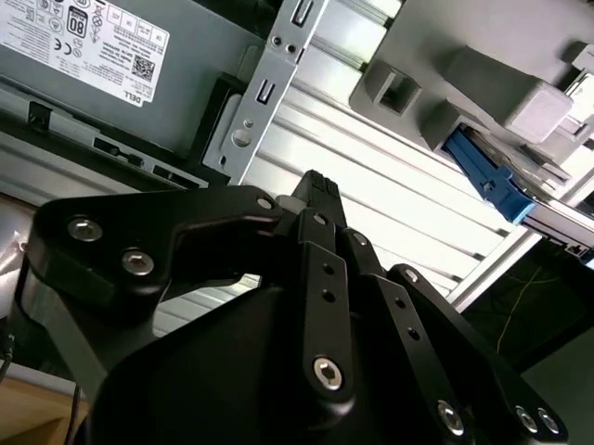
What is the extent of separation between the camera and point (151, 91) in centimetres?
18.9

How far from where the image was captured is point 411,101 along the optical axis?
0.297m

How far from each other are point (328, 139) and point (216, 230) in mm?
285

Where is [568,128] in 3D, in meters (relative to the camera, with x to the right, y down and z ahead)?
(0.248, -0.084, 0.330)

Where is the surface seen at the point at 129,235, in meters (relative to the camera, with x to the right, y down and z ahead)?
(-0.035, 0.003, 0.077)

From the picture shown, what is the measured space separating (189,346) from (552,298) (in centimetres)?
185.6

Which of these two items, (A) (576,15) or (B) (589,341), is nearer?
(A) (576,15)

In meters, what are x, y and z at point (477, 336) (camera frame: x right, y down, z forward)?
(0.051, 0.032, 0.101)

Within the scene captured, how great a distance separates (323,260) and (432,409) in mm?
42

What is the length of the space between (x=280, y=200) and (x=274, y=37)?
78 millimetres

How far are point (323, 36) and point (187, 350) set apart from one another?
31.1 centimetres

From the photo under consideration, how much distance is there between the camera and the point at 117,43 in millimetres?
178

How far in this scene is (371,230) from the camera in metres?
0.420

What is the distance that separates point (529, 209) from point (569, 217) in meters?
0.038

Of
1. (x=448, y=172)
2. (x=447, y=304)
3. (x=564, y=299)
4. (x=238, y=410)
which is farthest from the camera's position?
(x=564, y=299)

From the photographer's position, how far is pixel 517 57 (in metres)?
0.306

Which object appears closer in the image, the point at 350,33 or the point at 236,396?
the point at 236,396

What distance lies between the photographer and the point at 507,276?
1.473 m

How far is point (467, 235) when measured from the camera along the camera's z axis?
1.372 feet

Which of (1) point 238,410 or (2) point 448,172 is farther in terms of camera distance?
(2) point 448,172

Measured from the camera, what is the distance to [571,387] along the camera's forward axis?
61.43 inches

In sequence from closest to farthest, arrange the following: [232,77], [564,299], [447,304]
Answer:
[447,304] < [232,77] < [564,299]

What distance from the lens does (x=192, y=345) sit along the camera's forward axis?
2.59 inches
